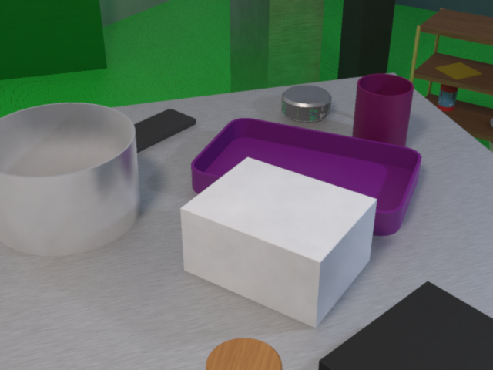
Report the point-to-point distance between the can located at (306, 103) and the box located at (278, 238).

45.7 centimetres

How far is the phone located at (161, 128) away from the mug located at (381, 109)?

35.5 centimetres

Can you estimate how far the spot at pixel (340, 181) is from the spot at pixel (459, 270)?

23.0 centimetres

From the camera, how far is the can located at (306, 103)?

112.5 centimetres

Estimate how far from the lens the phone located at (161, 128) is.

110.8 centimetres

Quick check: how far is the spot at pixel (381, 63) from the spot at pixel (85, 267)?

214.7 centimetres

